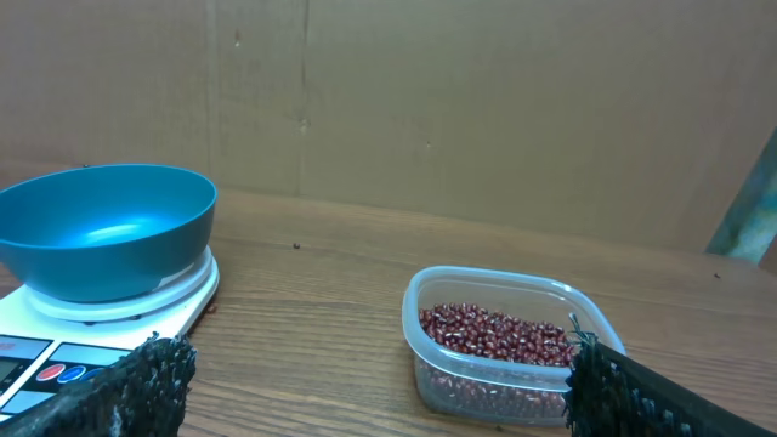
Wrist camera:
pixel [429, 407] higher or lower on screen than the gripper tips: lower
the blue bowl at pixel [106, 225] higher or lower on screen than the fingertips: higher
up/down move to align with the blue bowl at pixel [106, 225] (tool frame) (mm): down: 99
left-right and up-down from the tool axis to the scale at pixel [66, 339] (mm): left: 241 and down: 135
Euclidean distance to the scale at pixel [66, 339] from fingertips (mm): 317
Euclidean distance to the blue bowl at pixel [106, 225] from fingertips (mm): 409
